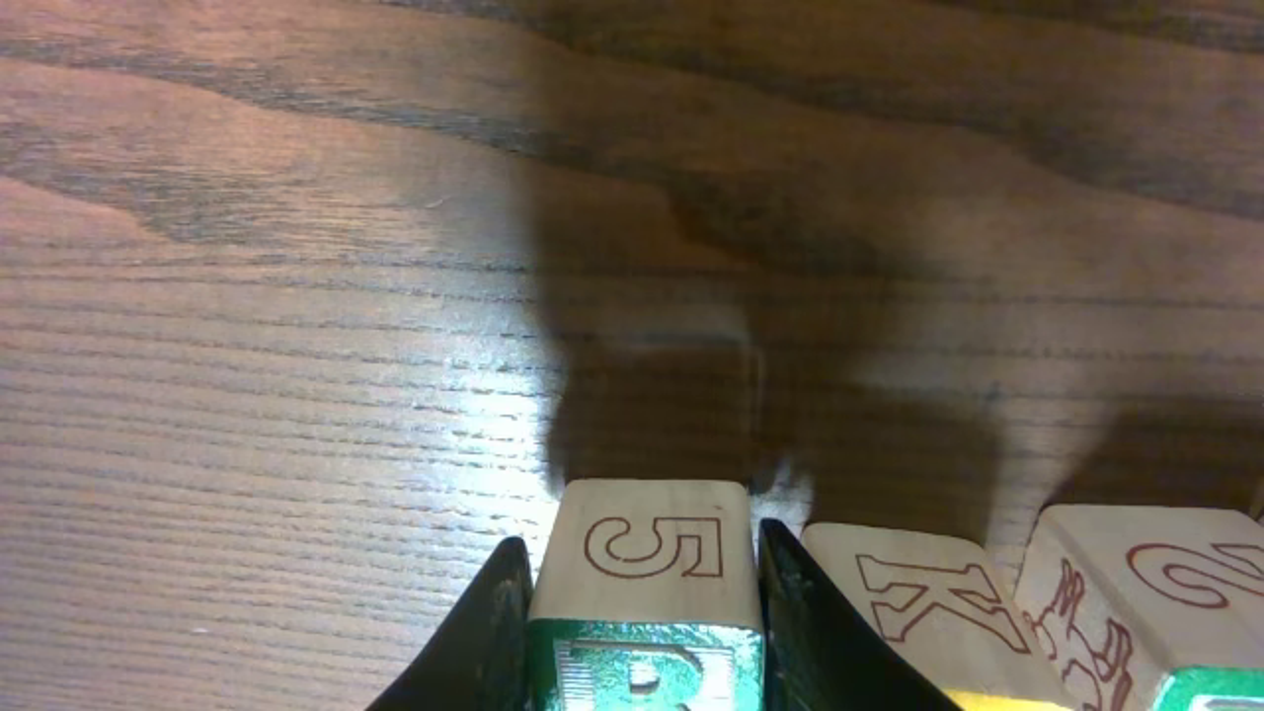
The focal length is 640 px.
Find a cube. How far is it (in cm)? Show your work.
Pixel: (642, 619)
Edge pixels: (536, 595), (757, 595)
Size in the image = 757 - 536 = 221 px
Physical size ~ 2.8 cm
Distance from the camera = focal length * physical size / size in the image = 640 * 2.8 / 221 = 8.1 cm
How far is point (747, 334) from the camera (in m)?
0.09
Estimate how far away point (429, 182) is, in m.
0.09
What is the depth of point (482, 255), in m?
0.09
